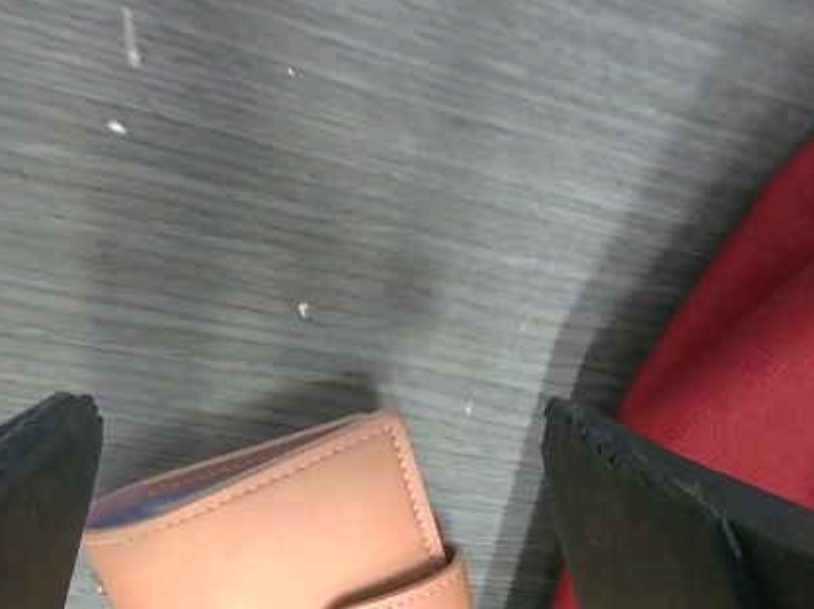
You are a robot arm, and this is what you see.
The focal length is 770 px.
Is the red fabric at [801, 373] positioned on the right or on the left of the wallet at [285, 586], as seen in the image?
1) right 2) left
1
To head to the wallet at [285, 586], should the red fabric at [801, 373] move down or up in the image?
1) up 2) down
2
